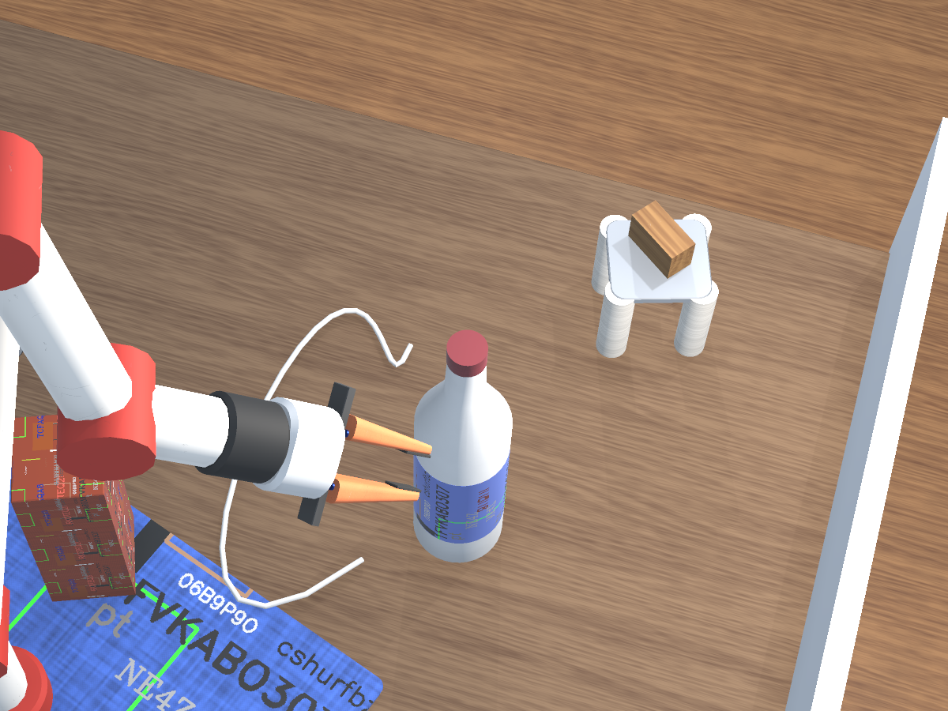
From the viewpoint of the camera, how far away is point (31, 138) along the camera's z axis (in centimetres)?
184.7

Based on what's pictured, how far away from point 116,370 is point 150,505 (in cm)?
60.2

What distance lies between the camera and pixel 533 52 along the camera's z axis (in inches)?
116.18

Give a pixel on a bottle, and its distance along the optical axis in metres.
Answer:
(462, 456), 1.480 metres

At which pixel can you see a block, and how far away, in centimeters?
(661,239), 166.3 centimeters

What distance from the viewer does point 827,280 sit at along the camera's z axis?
1796mm

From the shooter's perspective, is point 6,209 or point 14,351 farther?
point 14,351

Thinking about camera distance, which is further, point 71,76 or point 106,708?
point 71,76

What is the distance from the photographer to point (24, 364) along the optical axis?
1.73 m

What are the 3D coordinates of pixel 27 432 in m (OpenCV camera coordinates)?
(-0.338, 0.058, 1.475)

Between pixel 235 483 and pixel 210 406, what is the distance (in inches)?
20.91

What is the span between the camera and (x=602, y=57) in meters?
2.95

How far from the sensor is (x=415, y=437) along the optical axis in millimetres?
1504

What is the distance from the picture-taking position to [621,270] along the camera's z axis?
1.69 metres

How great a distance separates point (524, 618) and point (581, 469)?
148mm

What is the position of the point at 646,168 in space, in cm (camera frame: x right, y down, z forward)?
(25.2, -27.3, 285.3)

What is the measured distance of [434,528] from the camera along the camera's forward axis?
1602mm

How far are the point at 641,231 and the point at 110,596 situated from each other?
54.4 centimetres

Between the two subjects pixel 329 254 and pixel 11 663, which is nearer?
pixel 11 663
